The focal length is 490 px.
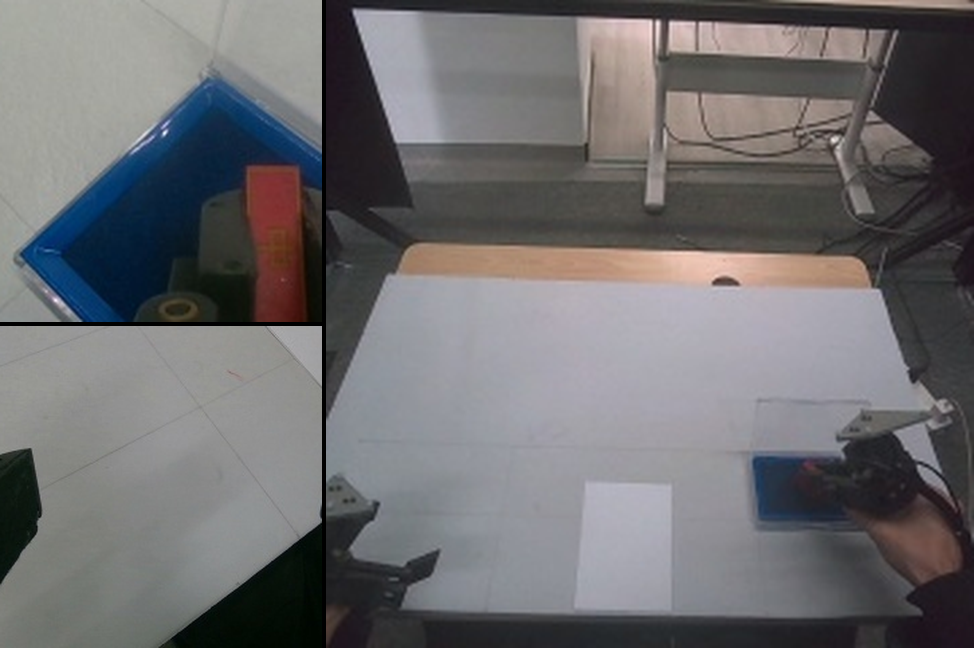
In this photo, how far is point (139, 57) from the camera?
7.64 inches

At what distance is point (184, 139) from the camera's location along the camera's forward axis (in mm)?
156

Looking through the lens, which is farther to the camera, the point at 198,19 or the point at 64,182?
the point at 198,19

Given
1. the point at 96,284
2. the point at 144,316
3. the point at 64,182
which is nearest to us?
the point at 144,316

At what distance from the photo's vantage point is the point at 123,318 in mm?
134

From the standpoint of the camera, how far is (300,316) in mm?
85

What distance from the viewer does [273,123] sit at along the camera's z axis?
0.494 ft

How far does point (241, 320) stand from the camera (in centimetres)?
7.6

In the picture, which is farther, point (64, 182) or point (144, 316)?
point (64, 182)

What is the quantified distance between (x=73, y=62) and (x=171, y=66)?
3.8cm

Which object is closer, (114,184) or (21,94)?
(114,184)

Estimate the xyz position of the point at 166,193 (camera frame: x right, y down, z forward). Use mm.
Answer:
(2, 10, 149)

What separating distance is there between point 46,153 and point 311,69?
0.100 m

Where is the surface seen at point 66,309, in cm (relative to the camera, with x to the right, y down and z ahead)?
(-2.6, 4.1, 13.8)

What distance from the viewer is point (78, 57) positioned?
19.9cm

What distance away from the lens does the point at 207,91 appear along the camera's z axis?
16.0 cm

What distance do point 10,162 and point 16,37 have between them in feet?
0.183

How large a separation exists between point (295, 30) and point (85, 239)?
11.0 centimetres

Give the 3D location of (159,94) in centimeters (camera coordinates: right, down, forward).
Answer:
(0.0, -2.4, 18.5)

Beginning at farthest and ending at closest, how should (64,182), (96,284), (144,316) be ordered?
(64,182) > (96,284) > (144,316)

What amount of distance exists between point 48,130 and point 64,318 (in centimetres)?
6.9

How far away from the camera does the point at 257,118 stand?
0.152 m
